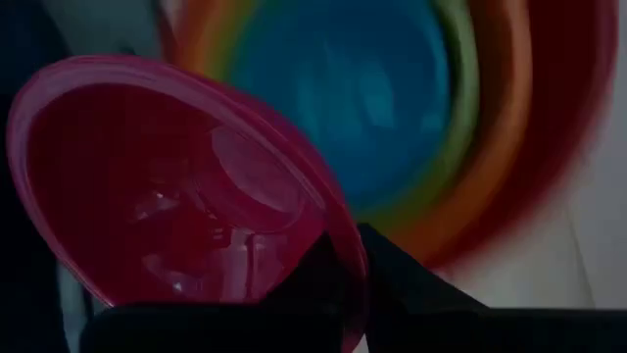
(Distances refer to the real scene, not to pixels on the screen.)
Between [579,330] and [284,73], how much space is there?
0.21 m

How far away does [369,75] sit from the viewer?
20.9cm

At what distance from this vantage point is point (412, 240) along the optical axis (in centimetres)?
19.0

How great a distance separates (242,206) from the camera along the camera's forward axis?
0.14 meters

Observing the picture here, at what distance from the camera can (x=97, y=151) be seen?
0.393 ft

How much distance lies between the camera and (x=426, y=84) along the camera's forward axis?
0.20 metres

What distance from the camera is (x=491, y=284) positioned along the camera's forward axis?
0.26m

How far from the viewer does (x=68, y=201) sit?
121 millimetres

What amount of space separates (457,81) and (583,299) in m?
0.19

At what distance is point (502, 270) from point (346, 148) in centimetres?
16.4

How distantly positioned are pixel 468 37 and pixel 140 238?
0.655 feet

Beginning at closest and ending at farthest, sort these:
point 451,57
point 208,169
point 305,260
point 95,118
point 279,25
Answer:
point 305,260, point 95,118, point 208,169, point 451,57, point 279,25

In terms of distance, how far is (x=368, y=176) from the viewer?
20.7cm

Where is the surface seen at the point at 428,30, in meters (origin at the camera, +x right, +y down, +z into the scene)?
(0.068, -0.089, 0.190)

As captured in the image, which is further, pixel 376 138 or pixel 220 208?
pixel 376 138

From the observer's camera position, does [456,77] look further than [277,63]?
No

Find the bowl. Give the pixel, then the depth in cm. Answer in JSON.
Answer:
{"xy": [230, 261], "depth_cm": 13.6}

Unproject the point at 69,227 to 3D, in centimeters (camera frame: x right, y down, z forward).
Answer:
(-9.7, 2.0, 12.3)
